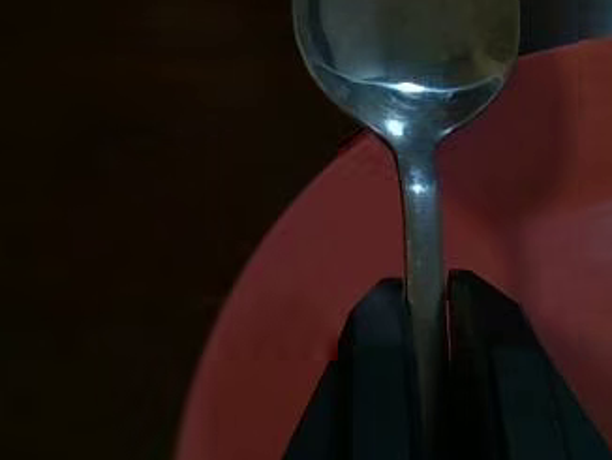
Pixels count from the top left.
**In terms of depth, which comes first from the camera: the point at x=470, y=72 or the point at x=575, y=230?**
the point at x=470, y=72

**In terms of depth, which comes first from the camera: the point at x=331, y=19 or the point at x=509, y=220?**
the point at x=331, y=19

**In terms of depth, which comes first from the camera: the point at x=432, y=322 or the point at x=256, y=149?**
the point at x=432, y=322

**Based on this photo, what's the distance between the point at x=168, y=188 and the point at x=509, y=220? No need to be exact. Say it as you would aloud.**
nine centimetres

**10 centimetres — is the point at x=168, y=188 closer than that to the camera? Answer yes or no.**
no

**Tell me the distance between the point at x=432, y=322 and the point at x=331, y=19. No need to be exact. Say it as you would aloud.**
five centimetres

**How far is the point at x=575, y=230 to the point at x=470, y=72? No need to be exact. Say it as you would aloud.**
six centimetres

